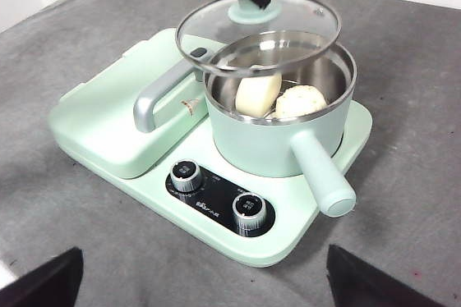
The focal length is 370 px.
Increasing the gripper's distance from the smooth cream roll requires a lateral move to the left.
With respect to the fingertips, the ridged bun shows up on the right side of the frame.
